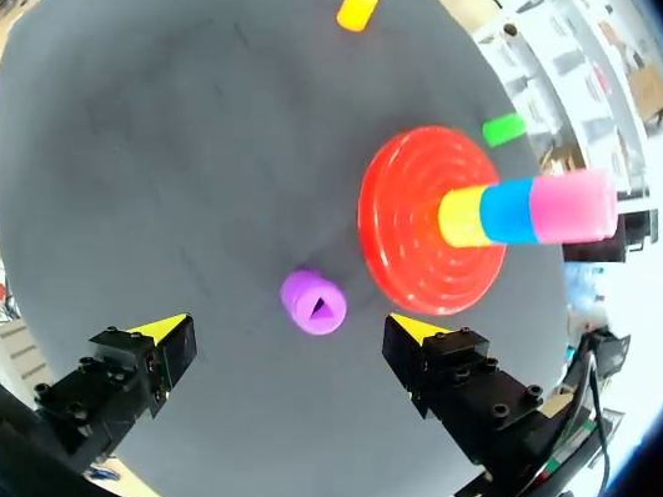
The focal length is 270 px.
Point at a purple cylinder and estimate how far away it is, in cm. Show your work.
Position in the image: (315, 302)
Endpoints: (294, 321), (332, 283)
Apparent span = sqrt((332 - 294)^2 + (321 - 283)^2) = 54 px
Physical span: about 3.1 cm
Depth = focal length * physical span / apparent span = 270 * 3.1 / 54 = 15.5 cm
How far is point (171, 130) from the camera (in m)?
0.19
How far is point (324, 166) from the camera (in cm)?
20.5
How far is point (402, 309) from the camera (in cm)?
21.0
